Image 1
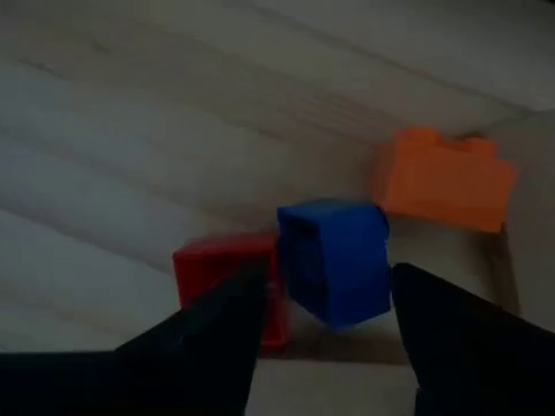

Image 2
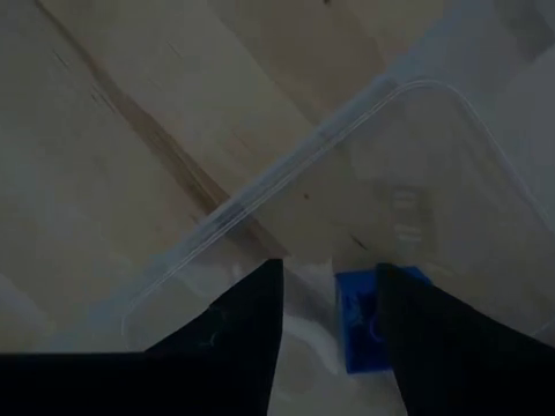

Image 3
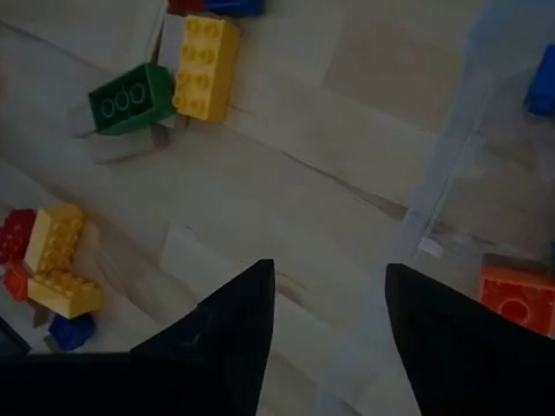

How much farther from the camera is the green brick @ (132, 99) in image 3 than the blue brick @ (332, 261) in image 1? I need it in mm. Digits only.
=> 156
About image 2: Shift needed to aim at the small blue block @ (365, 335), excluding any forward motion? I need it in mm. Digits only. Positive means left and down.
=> [-15, +39]
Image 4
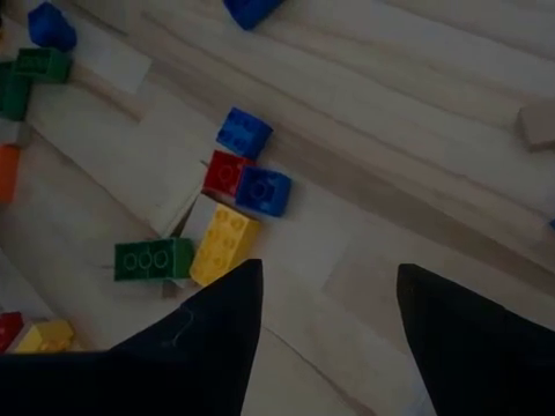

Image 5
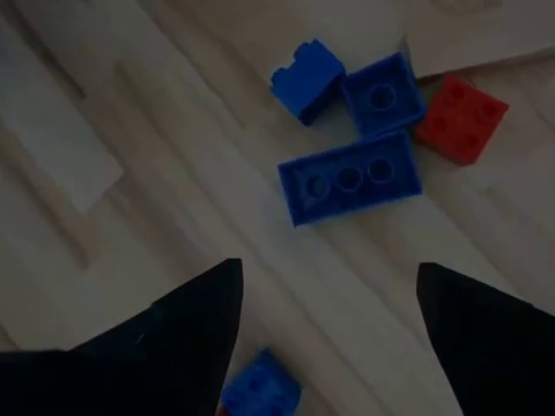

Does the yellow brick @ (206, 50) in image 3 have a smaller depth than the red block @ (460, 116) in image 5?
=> No
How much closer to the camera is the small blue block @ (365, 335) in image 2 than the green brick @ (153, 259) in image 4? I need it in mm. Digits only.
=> 151
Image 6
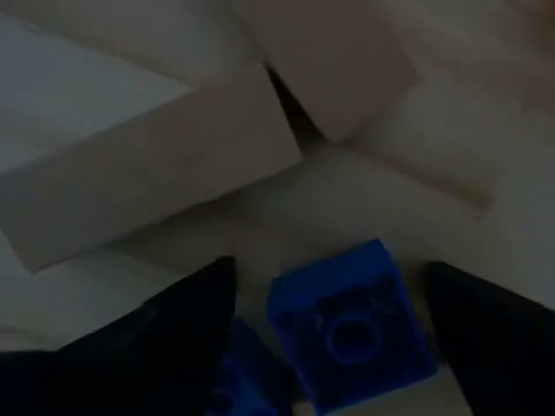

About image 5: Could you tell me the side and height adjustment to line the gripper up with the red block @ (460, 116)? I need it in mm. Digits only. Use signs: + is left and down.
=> [-64, -35]
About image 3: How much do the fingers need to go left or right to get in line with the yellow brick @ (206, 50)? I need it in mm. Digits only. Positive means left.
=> +71
